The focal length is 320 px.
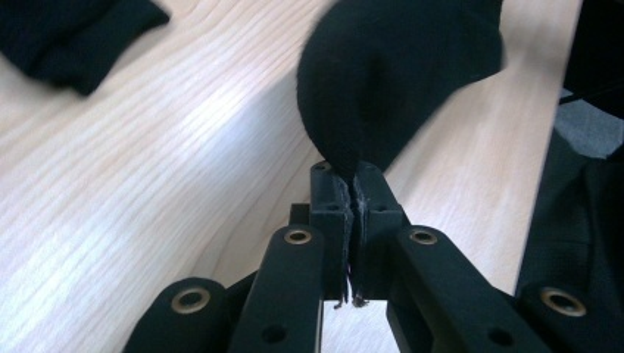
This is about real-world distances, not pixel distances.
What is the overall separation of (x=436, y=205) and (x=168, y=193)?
0.472ft

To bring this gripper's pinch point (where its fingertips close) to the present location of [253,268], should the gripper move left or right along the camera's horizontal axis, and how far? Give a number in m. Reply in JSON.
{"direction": "left", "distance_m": 0.036}

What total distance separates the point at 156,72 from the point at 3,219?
0.326ft

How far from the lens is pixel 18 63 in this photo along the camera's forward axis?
142 mm

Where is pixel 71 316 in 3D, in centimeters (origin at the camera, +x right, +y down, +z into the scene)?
(-9.1, 5.3, 12.0)

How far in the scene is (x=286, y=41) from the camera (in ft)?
0.71

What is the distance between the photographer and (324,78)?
0.09m

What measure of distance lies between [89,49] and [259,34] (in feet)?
0.33

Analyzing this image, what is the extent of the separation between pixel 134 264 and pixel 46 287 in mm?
31

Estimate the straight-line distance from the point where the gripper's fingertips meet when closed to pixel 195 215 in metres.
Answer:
0.07

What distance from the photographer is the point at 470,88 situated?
0.24 metres

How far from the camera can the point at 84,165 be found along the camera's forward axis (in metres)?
0.15

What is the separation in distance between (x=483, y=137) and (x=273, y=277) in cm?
20.9

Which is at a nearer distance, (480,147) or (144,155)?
(144,155)

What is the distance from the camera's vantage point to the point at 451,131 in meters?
0.22

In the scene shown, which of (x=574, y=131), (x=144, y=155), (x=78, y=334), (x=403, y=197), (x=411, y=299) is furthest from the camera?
(x=574, y=131)

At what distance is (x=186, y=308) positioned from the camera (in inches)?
2.24

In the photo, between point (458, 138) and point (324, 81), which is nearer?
point (324, 81)

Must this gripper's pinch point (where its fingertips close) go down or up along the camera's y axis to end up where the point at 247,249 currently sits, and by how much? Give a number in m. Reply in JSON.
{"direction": "down", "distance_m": 0.026}

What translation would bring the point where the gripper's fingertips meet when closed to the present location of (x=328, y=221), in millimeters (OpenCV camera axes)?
(-5, 4, -31)

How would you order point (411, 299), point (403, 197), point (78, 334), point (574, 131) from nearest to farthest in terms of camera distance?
point (411, 299) → point (78, 334) → point (403, 197) → point (574, 131)

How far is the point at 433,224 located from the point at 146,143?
6.21 inches

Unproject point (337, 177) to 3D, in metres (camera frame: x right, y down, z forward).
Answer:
(0.008, 0.000, 0.105)

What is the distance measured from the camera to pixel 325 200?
88 mm

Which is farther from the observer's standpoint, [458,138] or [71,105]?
[458,138]

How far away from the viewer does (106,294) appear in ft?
0.41

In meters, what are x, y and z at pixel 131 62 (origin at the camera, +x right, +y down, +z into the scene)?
(-0.102, -0.065, 0.179)
